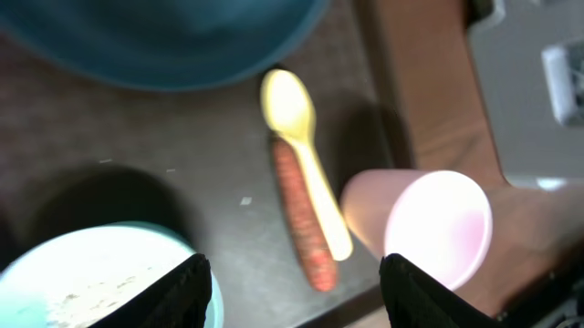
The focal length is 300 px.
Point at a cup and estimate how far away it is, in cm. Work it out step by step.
Pixel: (434, 224)
Edge pixels: (348, 183), (488, 246)
Span in pixels = sqrt((488 - 348)^2 + (246 - 183)^2) = 154 px
Real span: about 10.3 cm
Depth = focal length * real span / span in pixels = 300 * 10.3 / 154 = 20.1 cm
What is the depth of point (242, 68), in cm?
17.3
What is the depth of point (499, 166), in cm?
30.1
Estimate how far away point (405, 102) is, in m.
0.26
